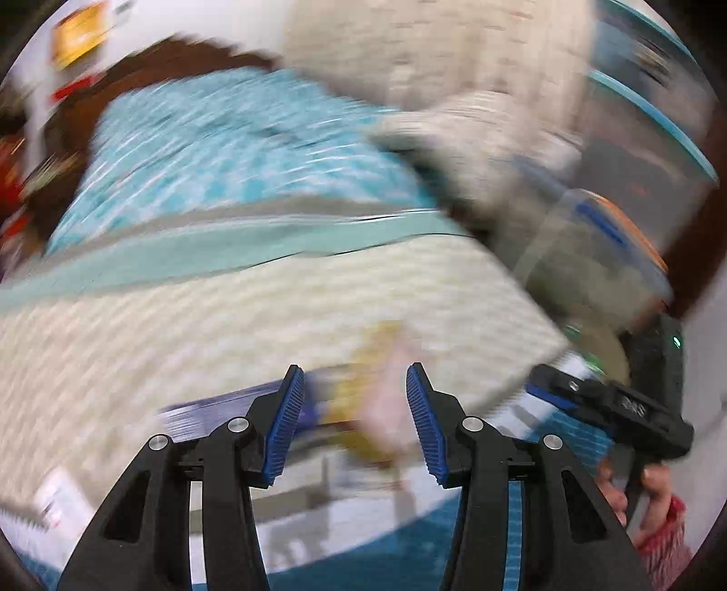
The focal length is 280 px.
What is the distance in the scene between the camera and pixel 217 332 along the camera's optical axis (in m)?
0.265

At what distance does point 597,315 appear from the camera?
0.450m

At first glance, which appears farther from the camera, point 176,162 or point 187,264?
point 176,162

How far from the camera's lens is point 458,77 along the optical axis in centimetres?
88.6

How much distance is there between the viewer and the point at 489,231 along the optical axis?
0.637 meters

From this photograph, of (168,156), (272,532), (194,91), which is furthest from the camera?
(194,91)

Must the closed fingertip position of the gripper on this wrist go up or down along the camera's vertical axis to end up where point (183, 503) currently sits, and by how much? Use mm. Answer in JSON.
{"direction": "down", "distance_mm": 23}

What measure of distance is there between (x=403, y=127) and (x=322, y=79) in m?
1.372

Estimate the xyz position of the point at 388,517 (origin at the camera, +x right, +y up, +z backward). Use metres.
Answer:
(0.024, -0.166, -0.172)

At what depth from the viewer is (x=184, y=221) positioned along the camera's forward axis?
353 mm

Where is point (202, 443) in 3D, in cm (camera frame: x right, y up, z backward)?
(-4.7, -4.2, -6.8)

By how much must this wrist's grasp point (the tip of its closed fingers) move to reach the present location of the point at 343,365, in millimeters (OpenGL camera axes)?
(-13, -24, -139)

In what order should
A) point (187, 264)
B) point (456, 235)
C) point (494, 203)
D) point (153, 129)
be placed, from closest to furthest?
point (187, 264) < point (456, 235) < point (494, 203) < point (153, 129)

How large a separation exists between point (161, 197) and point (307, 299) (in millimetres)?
440

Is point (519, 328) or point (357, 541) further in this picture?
point (519, 328)

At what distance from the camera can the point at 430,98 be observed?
105.7 centimetres

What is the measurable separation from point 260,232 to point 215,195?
20.3 cm

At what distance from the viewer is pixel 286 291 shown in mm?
325

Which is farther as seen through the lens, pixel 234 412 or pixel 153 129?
pixel 153 129

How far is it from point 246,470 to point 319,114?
1.337m

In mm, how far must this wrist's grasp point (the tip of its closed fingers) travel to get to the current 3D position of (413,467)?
136

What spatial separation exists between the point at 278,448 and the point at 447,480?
5.2 centimetres

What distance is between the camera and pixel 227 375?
0.770ft

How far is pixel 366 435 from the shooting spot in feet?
0.548

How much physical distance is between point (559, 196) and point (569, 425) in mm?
422

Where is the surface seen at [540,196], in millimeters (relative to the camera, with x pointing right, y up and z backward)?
(386, 231, -464)

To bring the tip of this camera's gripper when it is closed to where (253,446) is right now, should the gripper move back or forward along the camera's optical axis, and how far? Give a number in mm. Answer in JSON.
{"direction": "back", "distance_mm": 59}
